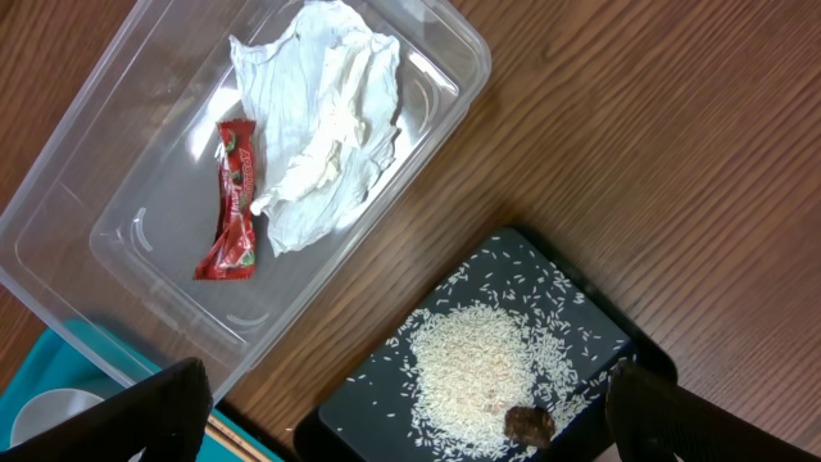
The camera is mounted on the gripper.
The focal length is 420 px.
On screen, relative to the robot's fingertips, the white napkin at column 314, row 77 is higher.
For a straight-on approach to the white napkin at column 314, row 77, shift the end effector 7 cm to the left and 4 cm up.
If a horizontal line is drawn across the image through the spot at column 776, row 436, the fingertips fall above it.
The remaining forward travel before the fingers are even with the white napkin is 27 cm.
